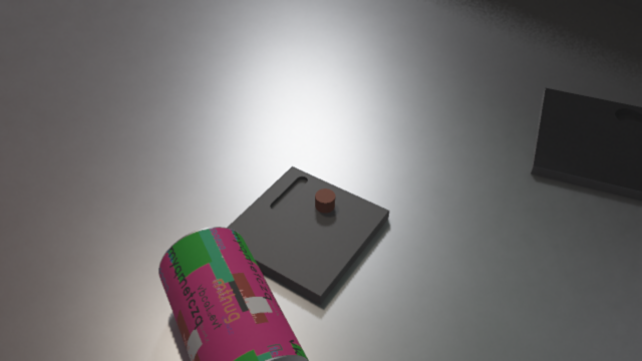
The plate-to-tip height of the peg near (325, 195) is 0.5 inches.
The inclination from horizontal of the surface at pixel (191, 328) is 56°.
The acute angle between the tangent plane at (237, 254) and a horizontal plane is 35°.
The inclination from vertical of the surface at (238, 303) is 83°.
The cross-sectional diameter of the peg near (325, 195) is 0.7 inches.
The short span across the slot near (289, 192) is 0.4 inches.
